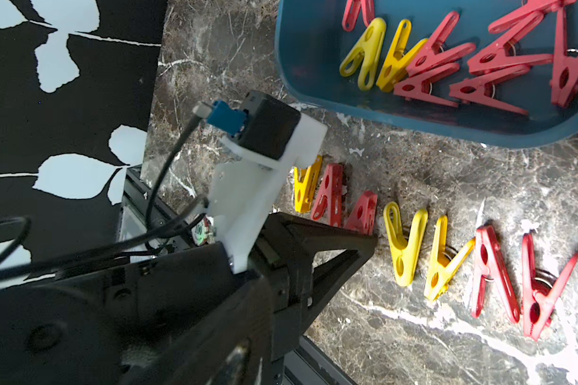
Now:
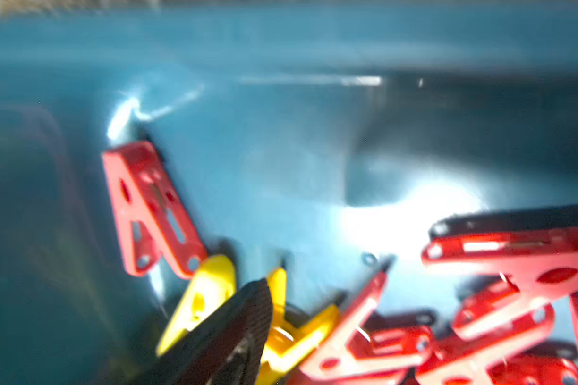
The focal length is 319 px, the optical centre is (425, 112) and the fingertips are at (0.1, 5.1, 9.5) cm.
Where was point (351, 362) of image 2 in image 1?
[432, 56]
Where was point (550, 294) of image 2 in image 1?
[540, 3]
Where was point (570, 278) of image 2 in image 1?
out of view
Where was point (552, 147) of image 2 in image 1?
out of view
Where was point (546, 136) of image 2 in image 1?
out of view
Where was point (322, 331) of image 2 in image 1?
[420, 46]
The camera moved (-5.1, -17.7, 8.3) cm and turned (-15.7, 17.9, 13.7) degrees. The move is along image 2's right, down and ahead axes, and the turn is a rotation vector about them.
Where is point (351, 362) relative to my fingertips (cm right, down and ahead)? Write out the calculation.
In image 1: (432, 56)
Lens distortion: small
With the camera's turn undone = (432, 56) rotated by (15.7, -17.9, -13.7) degrees = (298, -34)
Shift in y = -34 - 362 = -396 px
Pixels from centre = -34 - 112 = -146 px
Depth = (focal length · move down - pixels from centre · move ahead) / shift = (319 · (-17.7) - (-146) · 8.3) / (-396) = (-5646.3 - (-1211.8)) / (-396) = -4434.5 / (-396) = 11.2 cm
Right of the camera ≈ -2.6 cm
Down from the camera ≈ 8.2 cm
From the fingertips = (right, down, depth) - fingertips = (-2.6, 8.2, 11.2) - (0.1, 5.1, 9.5) = (-2.7, 3.1, 1.7) cm
Between the fingers? no
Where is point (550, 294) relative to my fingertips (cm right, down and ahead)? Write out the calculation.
In image 1: (540, 3)
Lens distortion: small
With the camera's turn undone = (540, 3) rotated by (15.7, -17.9, -13.7) degrees = (403, -114)
Shift in y = -114 - 294 = -408 px
Pixels from centre = -114 - 112 = -226 px
Depth = (focal length · move down - pixels from centre · move ahead) / shift = (319 · (-17.7) - (-226) · 8.3) / (-408) = (-5646.3 - (-1875.8)) / (-408) = -3770.5 / (-408) = 9.2 cm
Right of the camera ≈ 3.6 cm
Down from the camera ≈ 4.9 cm
From the fingertips = (right, down, depth) - fingertips = (3.6, 4.9, 9.2) - (0.1, 5.1, 9.5) = (3.5, -0.2, -0.3) cm
Between the fingers? maybe
